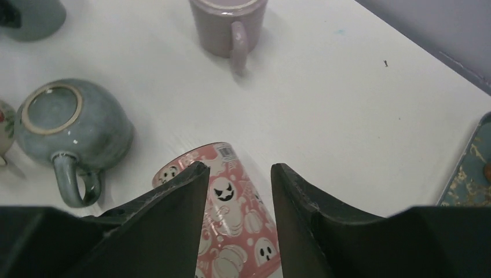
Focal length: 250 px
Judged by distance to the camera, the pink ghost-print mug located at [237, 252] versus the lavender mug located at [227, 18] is closer.
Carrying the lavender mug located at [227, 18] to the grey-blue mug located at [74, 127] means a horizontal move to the left in the frame.
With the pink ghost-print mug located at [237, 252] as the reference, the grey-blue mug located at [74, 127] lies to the left in the picture.
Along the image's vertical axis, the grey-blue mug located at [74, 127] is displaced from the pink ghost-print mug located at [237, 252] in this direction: up.
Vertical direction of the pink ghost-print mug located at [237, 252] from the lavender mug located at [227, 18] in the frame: down
